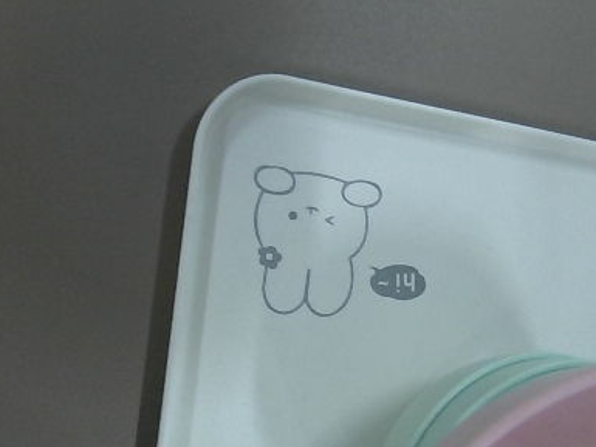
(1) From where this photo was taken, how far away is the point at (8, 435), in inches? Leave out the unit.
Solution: 10.8
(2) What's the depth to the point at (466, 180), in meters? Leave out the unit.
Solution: 0.344
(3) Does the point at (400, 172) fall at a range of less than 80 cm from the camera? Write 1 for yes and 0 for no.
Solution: 1
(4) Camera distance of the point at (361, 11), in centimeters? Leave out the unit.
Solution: 32.7
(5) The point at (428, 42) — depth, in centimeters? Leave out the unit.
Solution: 33.8
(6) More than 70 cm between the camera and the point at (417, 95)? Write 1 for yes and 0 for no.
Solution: 0
